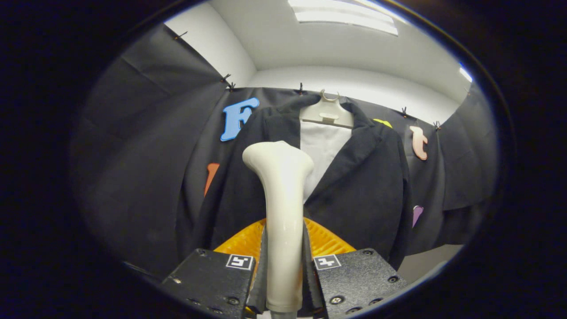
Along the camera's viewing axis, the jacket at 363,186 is 21.8 centimetres out.
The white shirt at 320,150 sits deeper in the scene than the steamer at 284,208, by 14.6 centimetres.
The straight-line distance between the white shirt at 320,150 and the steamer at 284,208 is 17.4 centimetres.
